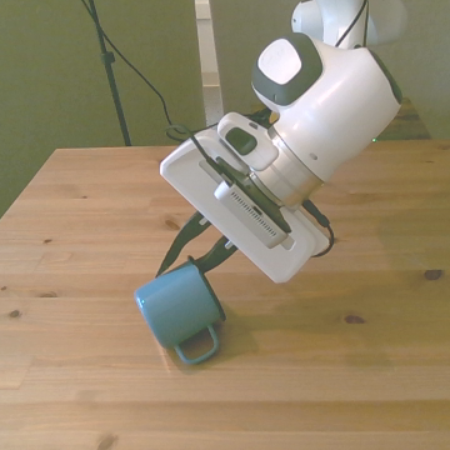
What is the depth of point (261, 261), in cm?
56.0
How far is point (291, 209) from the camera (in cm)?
54.8
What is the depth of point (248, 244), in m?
0.55
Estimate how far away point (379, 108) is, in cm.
49.6
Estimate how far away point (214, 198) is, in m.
0.54
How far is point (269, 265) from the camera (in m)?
0.56
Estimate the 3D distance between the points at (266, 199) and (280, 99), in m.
0.11
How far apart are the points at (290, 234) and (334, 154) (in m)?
0.11
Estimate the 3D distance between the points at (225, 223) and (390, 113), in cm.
21.3
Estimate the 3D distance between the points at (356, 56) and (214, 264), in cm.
27.9
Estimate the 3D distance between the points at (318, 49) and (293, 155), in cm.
13.0
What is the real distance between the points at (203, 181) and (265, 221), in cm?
8.3
